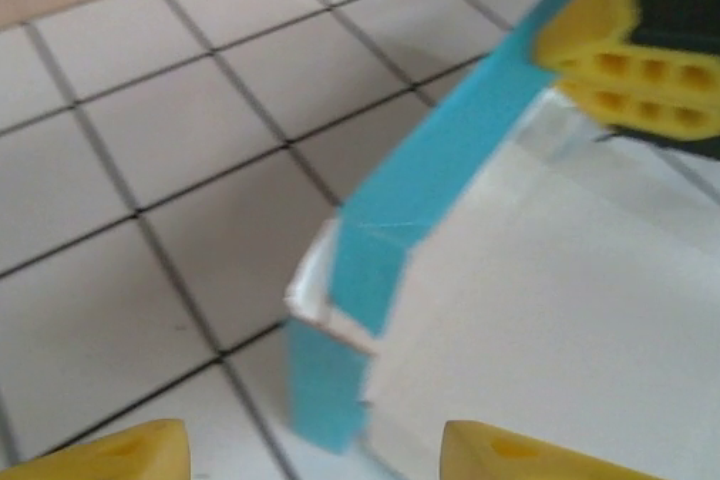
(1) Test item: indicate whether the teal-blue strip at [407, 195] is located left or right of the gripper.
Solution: right
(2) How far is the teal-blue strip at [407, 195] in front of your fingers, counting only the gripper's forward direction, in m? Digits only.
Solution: 0.086
